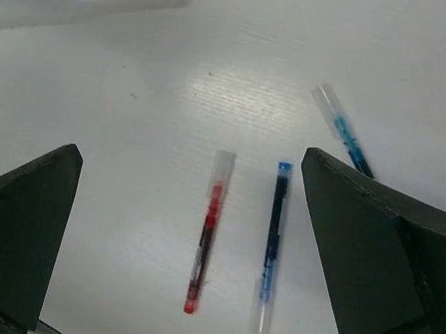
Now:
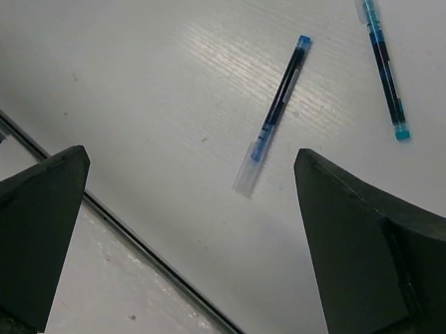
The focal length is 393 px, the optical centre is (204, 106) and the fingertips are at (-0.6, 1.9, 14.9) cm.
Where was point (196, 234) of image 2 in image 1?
out of view
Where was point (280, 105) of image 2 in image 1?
[276, 238]
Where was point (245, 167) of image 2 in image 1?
[256, 307]
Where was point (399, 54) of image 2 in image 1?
[382, 169]
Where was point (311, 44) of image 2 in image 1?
[292, 168]
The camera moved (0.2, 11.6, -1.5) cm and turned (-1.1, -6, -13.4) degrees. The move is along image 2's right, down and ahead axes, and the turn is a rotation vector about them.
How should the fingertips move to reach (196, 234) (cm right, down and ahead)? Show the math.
Same point in image 1: out of view, so can't triangulate
Estimated depth ~ 33.8 cm
Right of the camera = (x - centre x) * depth / focal length = (196 - 204) * 33.8 / 393 = -0.7 cm
Down from the camera = (y - centre y) * depth / focal length = (234 - 106) * 33.8 / 393 = 11.0 cm
From the fingertips = (right, down, depth) - fingertips = (-0.7, 11.0, 33.8) - (-0.6, 1.9, 14.9) = (-0.1, 9.1, 18.9) cm
Would closing now pinch that exact spot? no
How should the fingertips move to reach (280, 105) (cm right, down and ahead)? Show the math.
Same point in image 1: (276, 238)
Lens distortion: small
Corrected for the turn = (276, 238) rotated by (1.1, 6, 13.4) degrees = (286, 250)
Disparity in y = 250 - 105 = 145 px
Pixels from centre = 250 - 106 = 144 px
Depth = (focal length * move down - pixels from centre * move ahead) / disparity = (393 * 11.6 - 144 * (-1.5)) / 145 = (4558.8 - (-216)) / 145 = 4774.8 / 145 = 32.9 cm
Right of the camera = (x - centre x) * depth / focal length = (280 - 204) * 32.9 / 393 = 6.4 cm
Down from the camera = (y - centre y) * depth / focal length = (105 - 106) * 32.9 / 393 = -0.1 cm
From the fingertips = (right, down, depth) - fingertips = (6.4, -0.1, 32.9) - (-0.6, 1.9, 14.9) = (7.0, -2.0, 18.0) cm
Would closing now pinch that exact spot? no
